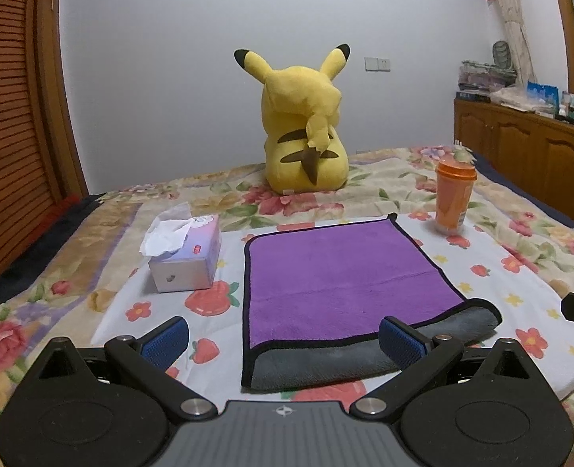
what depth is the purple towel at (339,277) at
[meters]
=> 0.426 m
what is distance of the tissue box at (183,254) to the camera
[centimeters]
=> 41.2 cm
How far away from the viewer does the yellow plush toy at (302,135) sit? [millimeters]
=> 757 mm
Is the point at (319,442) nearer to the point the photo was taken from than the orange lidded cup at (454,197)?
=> yes
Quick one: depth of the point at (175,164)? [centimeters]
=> 173.5 cm
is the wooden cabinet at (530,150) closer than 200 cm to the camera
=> yes
